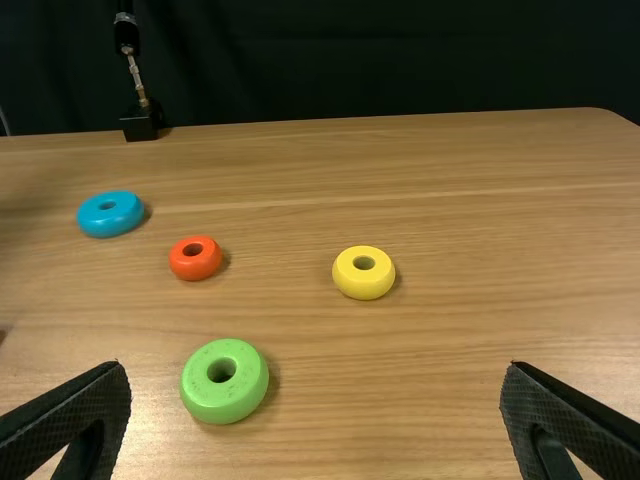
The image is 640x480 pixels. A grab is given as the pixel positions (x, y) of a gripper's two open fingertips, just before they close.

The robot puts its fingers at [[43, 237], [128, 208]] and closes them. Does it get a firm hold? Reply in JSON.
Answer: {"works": false, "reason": "finger_hits_object"}

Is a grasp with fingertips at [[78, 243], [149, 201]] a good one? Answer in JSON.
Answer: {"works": true}

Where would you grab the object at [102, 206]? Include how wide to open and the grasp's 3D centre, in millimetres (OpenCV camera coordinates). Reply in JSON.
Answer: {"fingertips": [[70, 233], [153, 205]], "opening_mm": 82, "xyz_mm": [-204, -23, 394]}

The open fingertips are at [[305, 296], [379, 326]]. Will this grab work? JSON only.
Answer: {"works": false, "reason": "misses"}

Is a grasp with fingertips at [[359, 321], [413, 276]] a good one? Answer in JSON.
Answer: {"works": false, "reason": "slips"}

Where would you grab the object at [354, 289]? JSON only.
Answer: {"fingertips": [[319, 276], [406, 282]]}

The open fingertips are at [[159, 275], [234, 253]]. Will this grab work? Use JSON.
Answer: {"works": true}

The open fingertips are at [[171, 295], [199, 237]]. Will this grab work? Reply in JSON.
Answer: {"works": true}

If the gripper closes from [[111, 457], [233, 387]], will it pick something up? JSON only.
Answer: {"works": false, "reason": "finger_hits_object"}

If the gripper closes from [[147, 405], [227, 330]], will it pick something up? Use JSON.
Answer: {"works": false, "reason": "slips"}

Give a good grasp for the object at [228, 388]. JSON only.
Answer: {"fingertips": [[167, 413], [283, 364]]}

